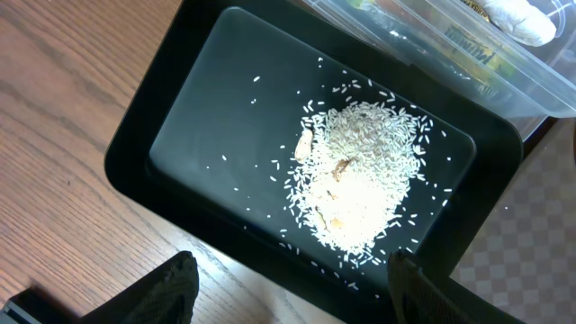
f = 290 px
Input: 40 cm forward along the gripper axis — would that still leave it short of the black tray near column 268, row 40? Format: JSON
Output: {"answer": false}
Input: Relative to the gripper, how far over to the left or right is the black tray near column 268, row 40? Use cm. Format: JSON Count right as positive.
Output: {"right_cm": -1.8}
